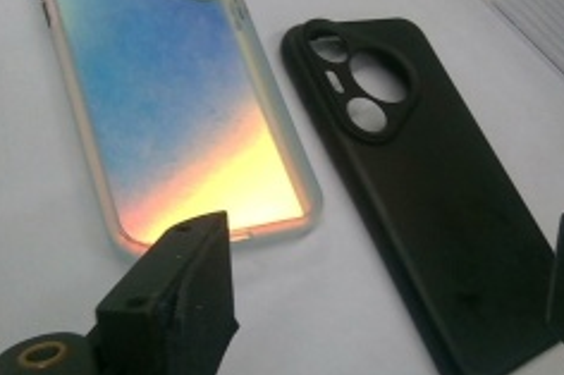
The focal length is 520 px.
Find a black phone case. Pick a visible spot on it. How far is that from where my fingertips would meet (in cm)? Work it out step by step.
Where the fingertips would meet: pixel (385, 250), depth ≈ 11.2 cm
Black phone case: pixel (464, 247), depth ≈ 20.4 cm
Ahead = object depth - fingertip depth = 20.4 - 11.2 = 9.2 cm
Right of the fingertips ≈ 3.9 cm
Down from the fingertips ≈ 0.0 cm
Distance = √(ahead² + right² + down²) = √(9.2² + 3.9² + 0.0²) = 10.0 cm
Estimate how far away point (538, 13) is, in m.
0.315
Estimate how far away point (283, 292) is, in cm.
17.8
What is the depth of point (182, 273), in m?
0.081
